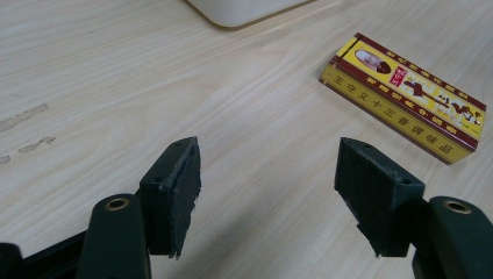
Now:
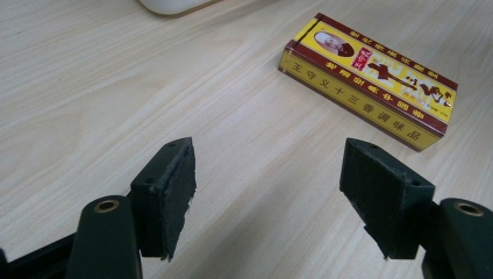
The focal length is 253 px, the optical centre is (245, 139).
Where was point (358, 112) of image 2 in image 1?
[393, 124]
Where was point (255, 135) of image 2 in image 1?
[300, 138]
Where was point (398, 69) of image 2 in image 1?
[431, 88]
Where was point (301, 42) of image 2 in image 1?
[344, 58]
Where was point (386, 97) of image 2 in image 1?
[421, 112]
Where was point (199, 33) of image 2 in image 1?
[247, 43]
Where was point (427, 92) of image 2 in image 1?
[458, 110]
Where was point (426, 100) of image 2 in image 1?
[457, 118]
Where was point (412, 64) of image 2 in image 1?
[443, 84]
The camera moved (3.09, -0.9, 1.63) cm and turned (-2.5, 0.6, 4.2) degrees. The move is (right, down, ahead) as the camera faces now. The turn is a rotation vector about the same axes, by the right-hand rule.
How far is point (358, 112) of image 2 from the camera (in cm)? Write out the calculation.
Same point in image 1: (393, 124)
Lens distortion: small
Without the rotation = (393, 124) rotated by (2.5, -0.6, -4.2) degrees = (388, 102)
Disparity in x = 388 - 358 = 30 px
Pixels from centre = 388 - 245 = 143 px
Depth = (focal length · move right - pixels from centre · move ahead) / disparity = (253 · 3.09 - 143 · 1.63) / 30 = (781.77 - 233.09) / 30 = 548.68 / 30 = 18.3 cm
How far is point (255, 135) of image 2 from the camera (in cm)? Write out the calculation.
Same point in image 1: (300, 138)
Lens distortion: small
Without the rotation = (300, 138) rotated by (2.5, -0.6, -4.2) degrees = (297, 123)
Disparity in x = 297 - 255 = 42 px
Pixels from centre = 297 - 245 = 52 px
Depth = (focal length · move right - pixels from centre · move ahead) / disparity = (253 · 3.09 - 52 · 1.63) / 42 = (781.77 - 84.76) / 42 = 697.01 / 42 = 16.6 cm
